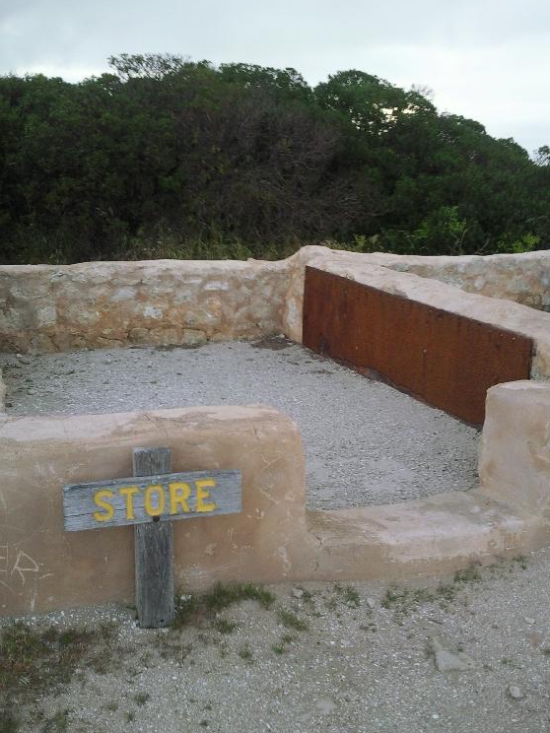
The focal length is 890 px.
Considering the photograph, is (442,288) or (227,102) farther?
(227,102)

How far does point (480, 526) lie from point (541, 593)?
0.36 meters

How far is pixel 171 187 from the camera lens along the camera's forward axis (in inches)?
426

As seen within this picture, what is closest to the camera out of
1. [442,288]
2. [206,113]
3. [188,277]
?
[442,288]

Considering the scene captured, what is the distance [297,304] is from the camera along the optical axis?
732 centimetres

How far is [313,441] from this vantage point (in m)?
5.21

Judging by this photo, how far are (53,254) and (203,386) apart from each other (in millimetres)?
4869

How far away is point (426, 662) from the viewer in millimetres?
3178

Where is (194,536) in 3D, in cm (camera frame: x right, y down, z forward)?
(-30, 64, 335)

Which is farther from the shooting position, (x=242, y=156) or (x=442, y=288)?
(x=242, y=156)

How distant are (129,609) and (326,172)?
30.9ft

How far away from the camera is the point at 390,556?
3.60m

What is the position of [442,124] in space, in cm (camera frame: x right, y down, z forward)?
(262, -379, 1383)

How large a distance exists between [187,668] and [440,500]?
1461mm

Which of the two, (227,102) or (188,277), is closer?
(188,277)

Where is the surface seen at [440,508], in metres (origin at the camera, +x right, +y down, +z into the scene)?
(0.72, 0.62, 3.89)

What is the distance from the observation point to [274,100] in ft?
40.2

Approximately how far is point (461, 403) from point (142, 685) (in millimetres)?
3071

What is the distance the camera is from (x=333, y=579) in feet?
11.8

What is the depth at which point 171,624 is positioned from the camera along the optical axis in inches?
128

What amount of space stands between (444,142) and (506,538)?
10674mm

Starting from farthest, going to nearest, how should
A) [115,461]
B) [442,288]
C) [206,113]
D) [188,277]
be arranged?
[206,113] → [188,277] → [442,288] → [115,461]

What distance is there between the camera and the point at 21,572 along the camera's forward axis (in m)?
3.17
